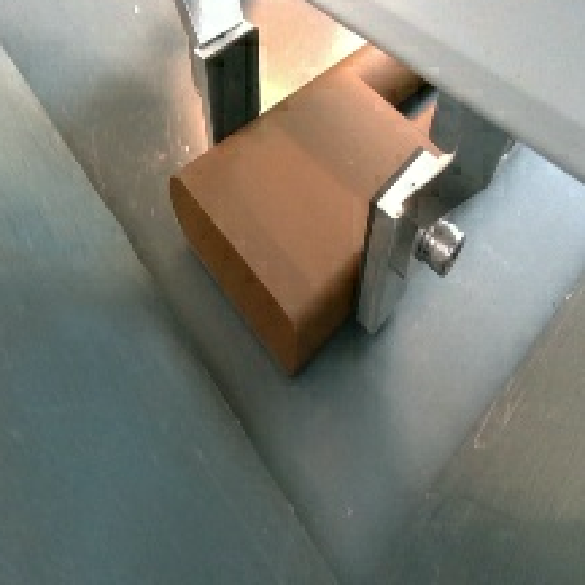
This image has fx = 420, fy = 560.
At what distance from the camera does pixel (x=443, y=341) appear? [mm] Number only.
Answer:
142
What's the camera depth reading for pixel (x=478, y=580)? [mm] Number only.
Answer:
87
How do pixel (x=327, y=483) and pixel (x=165, y=68) compare, which is closer to the camera?
Answer:
pixel (x=327, y=483)
Is pixel (x=518, y=257) nearer the camera than pixel (x=483, y=413), or is it the reverse?
Answer:
pixel (x=483, y=413)
How far off is pixel (x=583, y=211) from whoever took this picture? [mm] Number only.
Answer:
173
